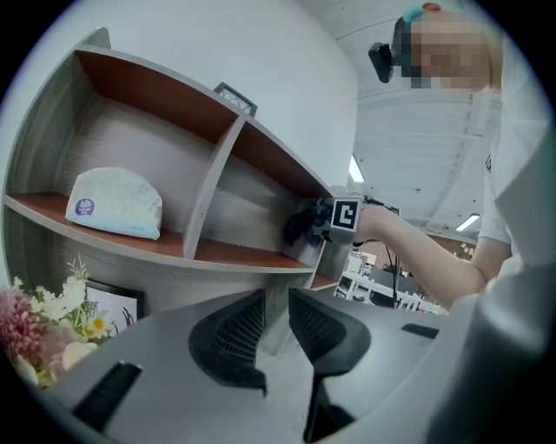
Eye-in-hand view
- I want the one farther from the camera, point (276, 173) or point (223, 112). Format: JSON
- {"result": "point (276, 173)"}
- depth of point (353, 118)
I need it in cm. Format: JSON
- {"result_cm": 67.4}
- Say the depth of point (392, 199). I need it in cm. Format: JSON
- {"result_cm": 281.4}
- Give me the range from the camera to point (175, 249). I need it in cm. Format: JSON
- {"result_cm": 15.3}
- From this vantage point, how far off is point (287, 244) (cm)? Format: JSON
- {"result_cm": 43.4}
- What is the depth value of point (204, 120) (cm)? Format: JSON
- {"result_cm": 16.9}
